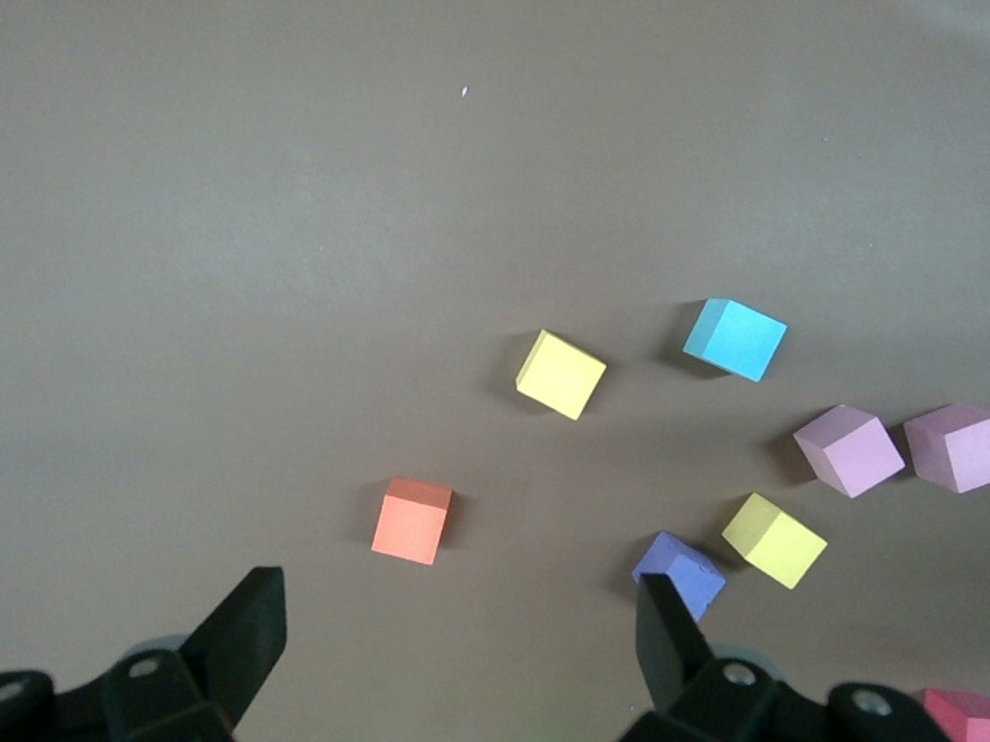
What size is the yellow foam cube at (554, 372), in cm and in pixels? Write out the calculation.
Actual span ≈ 6.7 cm
Edges: (528, 359), (591, 392)
Span in the image = √((591 - 528)² + (392 - 359)²) = 71 px
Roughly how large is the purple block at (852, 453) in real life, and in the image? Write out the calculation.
Actual span ≈ 8.2 cm
Edges: (828, 413), (871, 486)
Span in the image = √((871 - 828)² + (486 - 413)²) = 85 px
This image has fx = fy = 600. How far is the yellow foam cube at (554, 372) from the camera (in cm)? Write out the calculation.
Distance from the camera = focal length · actual span / span in the image = 600 · 6.7 / 71 = 56.6 cm
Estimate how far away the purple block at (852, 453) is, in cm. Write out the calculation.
Distance from the camera = focal length · actual span / span in the image = 600 · 8.2 / 85 = 57.9 cm
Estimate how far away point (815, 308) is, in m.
0.613
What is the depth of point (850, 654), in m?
0.670
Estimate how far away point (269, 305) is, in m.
0.605
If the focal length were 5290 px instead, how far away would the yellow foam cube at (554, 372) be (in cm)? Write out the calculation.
Distance from the camera = focal length · actual span / span in the image = 5290 · 6.7 / 71 = 499.2 cm
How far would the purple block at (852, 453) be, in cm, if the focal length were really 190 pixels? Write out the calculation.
Distance from the camera = focal length · actual span / span in the image = 190 · 8.2 / 85 = 18.3 cm
